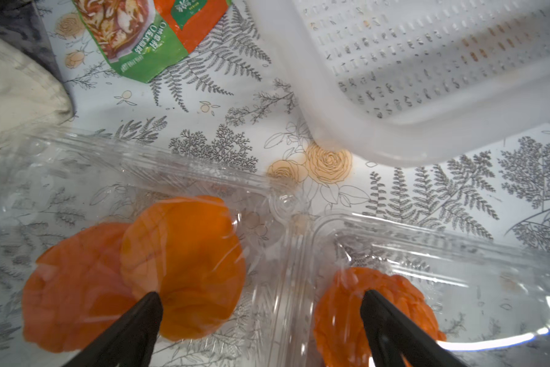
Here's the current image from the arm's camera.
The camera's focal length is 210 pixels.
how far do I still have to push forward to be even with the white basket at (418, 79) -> 5.5 inches.
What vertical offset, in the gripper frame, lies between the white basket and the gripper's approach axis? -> 3.2 inches up.
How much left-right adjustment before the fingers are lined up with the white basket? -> 5.6 inches right.
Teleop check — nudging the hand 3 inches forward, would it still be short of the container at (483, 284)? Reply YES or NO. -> NO.
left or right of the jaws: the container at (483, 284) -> Right.
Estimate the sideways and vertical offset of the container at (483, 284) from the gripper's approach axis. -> 6.6 inches right, 1.8 inches down.
